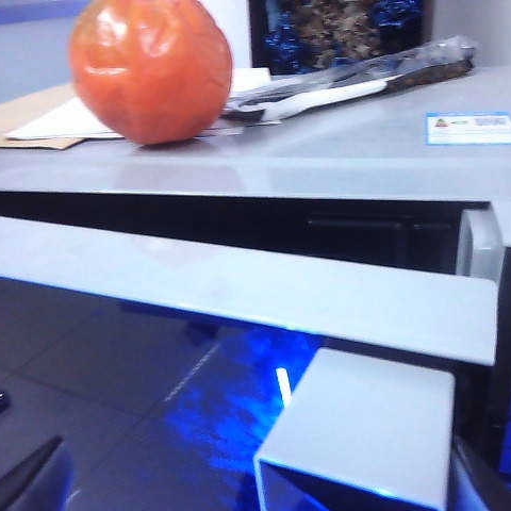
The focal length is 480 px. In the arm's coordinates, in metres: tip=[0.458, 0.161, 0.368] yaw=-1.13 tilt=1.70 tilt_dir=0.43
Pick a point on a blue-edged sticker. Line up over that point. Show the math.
Blue-edged sticker: at (475, 128)
Going straight down, the gripper lands at: (255, 442)
Offset right in the picture ≈ 0.103 m
Offset up in the picture ≈ 0.202 m
Picture right, in the arm's axes = (cos(yaw), sin(yaw)) = (cos(-1.13), sin(-1.13)) = (0.427, -0.904)
Picture up, in the arm's axes = (-sin(yaw), cos(yaw)) = (0.904, 0.427)
Move = offset right × picture right + offset up × picture up = 0.103 × (0.427, -0.904) + 0.202 × (0.904, 0.427) = (0.227, -0.007) m
Target = tip + move = (0.458, 0.161) + (0.227, -0.007) = (0.685, 0.154) m
Length of the move = √(0.227² + (-0.007)²) = 0.227 m
Lined up before moving (within 0.02 m)? 0.227 ≥ 0.02, so no
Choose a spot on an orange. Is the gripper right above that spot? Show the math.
Orange: at (151, 69)
Going straight down, the gripper lands at: (255, 442)
Offset right in the picture ≈ -0.056 m
Offset up in the picture ≈ 0.159 m
Picture right, in the arm's axes = (cos(yaw), sin(yaw)) = (cos(-1.13), sin(-1.13)) = (0.427, -0.904)
Picture up, in the arm's axes = (-sin(yaw), cos(yaw)) = (0.904, 0.427)
Move = offset right × picture right + offset up × picture up = -0.056 × (0.427, -0.904) + 0.159 × (0.904, 0.427) = (0.120, 0.119) m
Target = tip + move = (0.458, 0.161) + (0.120, 0.119) = (0.578, 0.280) m
Length of the move = √(0.120² + 0.119²) = 0.169 m
Lined up (within 0.02 m)? 0.169 ≥ 0.02, so no
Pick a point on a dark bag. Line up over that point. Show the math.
Dark bag: at (359, 75)
Going straight down, the gripper lands at: (255, 442)
Offset right in the picture ≈ 0.049 m
Offset up in the picture ≈ 0.304 m
Picture right, in the arm's axes = (cos(yaw), sin(yaw)) = (cos(-1.13), sin(-1.13)) = (0.427, -0.904)
Picture up, in the arm's axes = (-sin(yaw), cos(yaw)) = (0.904, 0.427)
Move = offset right × picture right + offset up × picture up = 0.049 × (0.427, -0.904) + 0.304 × (0.904, 0.427) = (0.296, 0.086) m
Target = tip + move = (0.458, 0.161) + (0.296, 0.086) = (0.754, 0.247) m
Length of the move = √(0.296² + 0.086²) = 0.308 m
Lined up before moving (within 0.02 m)? 0.308 ≥ 0.02, so no
